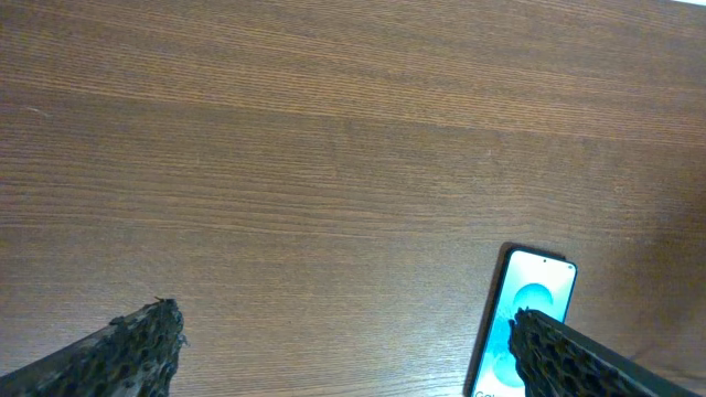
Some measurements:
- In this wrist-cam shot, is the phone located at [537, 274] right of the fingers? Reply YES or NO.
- YES.
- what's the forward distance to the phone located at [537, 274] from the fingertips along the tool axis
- 207 mm.
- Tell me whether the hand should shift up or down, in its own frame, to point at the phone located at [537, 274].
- Down.
